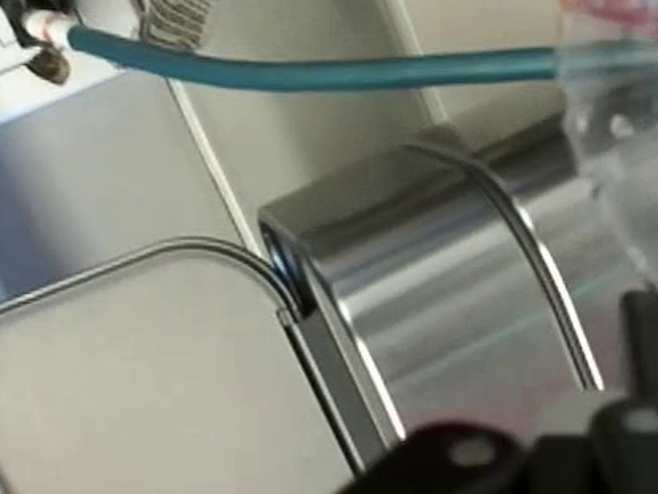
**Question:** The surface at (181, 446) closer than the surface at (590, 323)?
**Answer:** No.

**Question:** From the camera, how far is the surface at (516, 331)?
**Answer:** The estimated depth of the surface at (516, 331) from the camera is 26.7 cm.

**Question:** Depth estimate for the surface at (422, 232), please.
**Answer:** From where the picture was taken, the surface at (422, 232) is about 27.9 cm away.

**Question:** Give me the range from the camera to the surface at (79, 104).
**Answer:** The scene depth at the surface at (79, 104) is 50.9 cm.

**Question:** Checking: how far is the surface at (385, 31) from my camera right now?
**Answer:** The distance from the camera to the surface at (385, 31) comes out to 53.2 cm.

